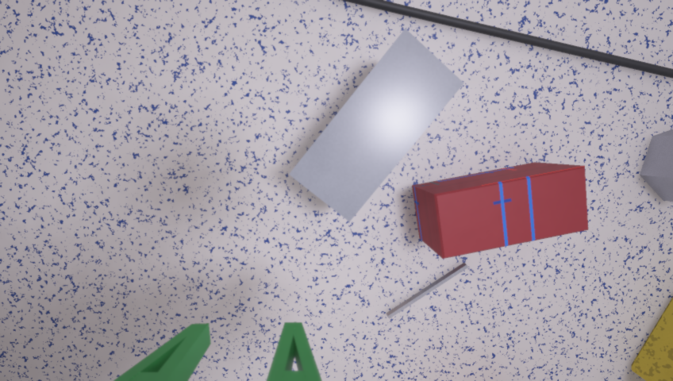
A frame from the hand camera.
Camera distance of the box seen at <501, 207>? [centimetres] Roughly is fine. 14 centimetres or so.
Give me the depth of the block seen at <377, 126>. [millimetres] Approximately 118 millimetres.
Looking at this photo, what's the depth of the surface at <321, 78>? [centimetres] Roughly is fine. It's 16 centimetres away.
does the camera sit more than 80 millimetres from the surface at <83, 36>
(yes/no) Yes.
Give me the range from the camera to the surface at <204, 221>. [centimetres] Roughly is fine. The depth is 16 centimetres.
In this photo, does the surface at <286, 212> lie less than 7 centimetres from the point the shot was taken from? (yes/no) No.
